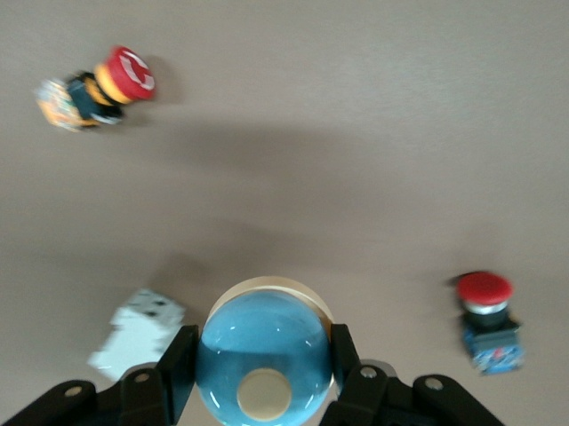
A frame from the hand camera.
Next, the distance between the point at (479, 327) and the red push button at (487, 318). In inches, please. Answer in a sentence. Measured in 3D, the distance from the point at (479, 327) to the red push button at (487, 318) is 0.5 inches.
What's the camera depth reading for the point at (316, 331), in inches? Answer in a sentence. The camera's distance to the point at (316, 331) comes out to 5.4 inches.
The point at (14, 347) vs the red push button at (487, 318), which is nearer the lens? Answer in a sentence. Checking the point at (14, 347) against the red push button at (487, 318), the one with less depth is the red push button at (487, 318).
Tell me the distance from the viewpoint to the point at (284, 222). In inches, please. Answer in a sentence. The camera depth at the point at (284, 222) is 11.4 inches.
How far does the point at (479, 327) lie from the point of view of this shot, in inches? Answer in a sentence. The camera sees the point at (479, 327) at a depth of 10.7 inches.
